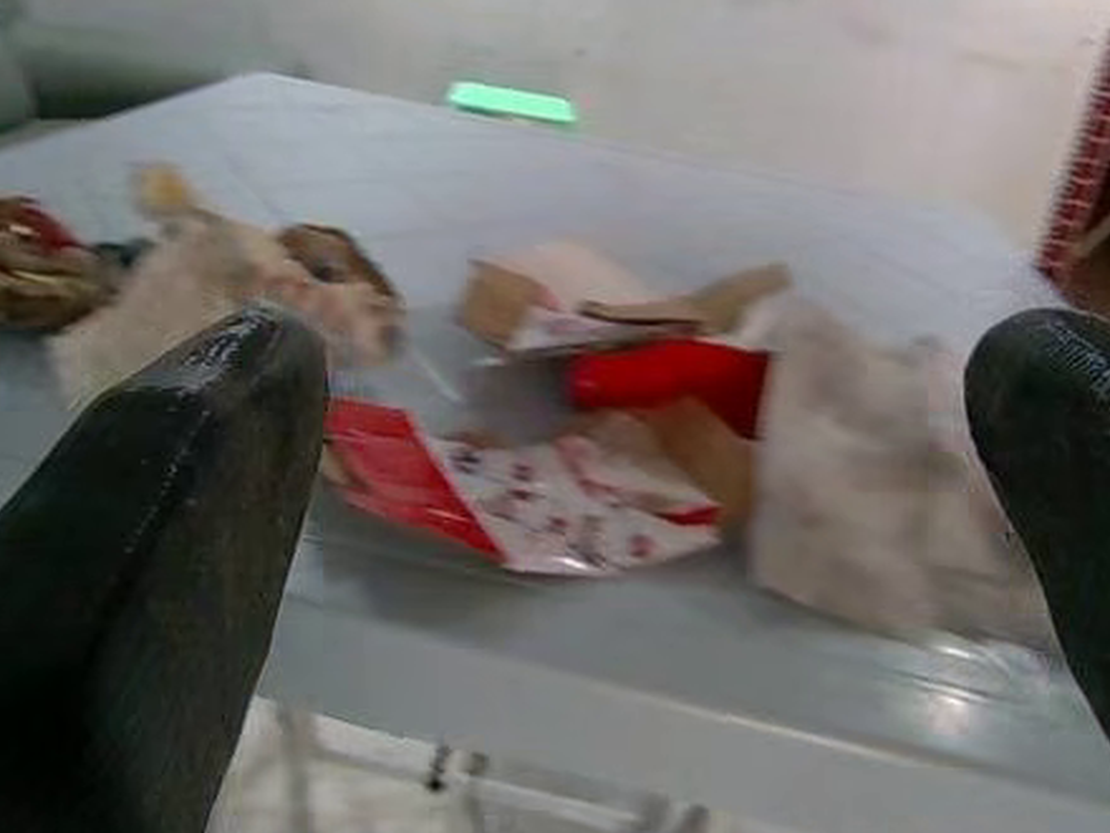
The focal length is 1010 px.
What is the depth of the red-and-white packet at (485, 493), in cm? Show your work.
Real size ~ 14.5 cm
Opposite edges: (346, 472), (718, 529)
Size in pixels = sqrt((718 - 346)**2 + (529 - 472)**2) = 376 px
Depth = focal length * real size / size in pixels = 1010 * 14.5 / 376 = 38.9 cm
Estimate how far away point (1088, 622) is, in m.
0.082
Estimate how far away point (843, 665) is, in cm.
35.2
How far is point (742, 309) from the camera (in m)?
0.530
